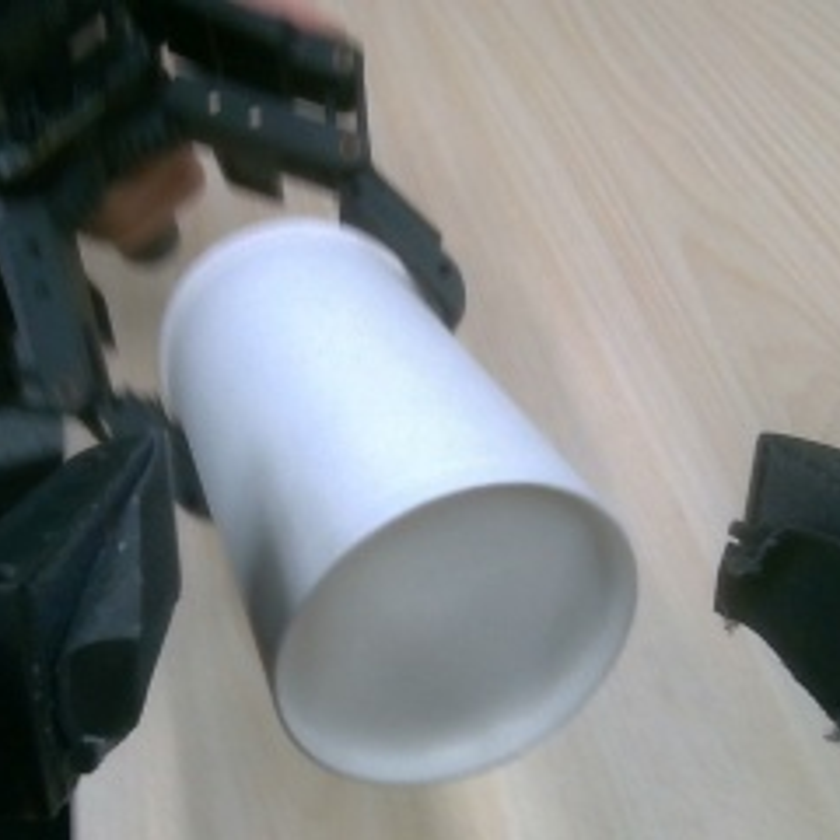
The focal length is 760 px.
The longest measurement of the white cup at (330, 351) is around 11.1 cm.
